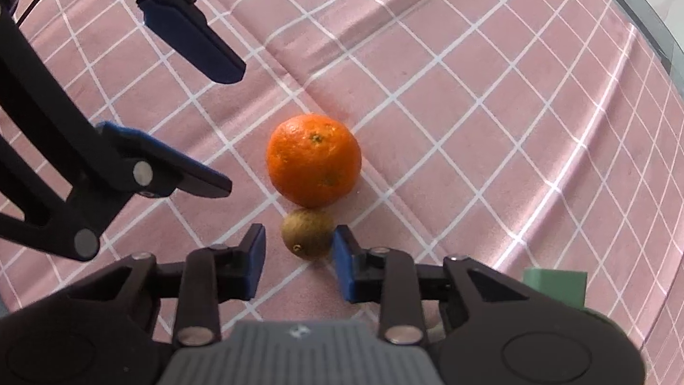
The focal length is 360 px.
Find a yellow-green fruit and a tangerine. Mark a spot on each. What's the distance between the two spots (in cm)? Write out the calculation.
Yellow-green fruit: at (307, 230), depth ≈ 16.0 cm
Tangerine: at (312, 151), depth ≈ 15.9 cm
Offset across the image ≈ 3.6 cm
Depth offset = 16.0 - 15.9 = 0.1 cm
Distance = sqrt(offset across the image^2 + depth offset^2) = sqrt(3.6^2 + 0.1^2) = 3.6 cm
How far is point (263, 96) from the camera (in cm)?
20.8
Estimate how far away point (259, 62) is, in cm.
21.4
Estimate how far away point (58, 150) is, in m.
0.08
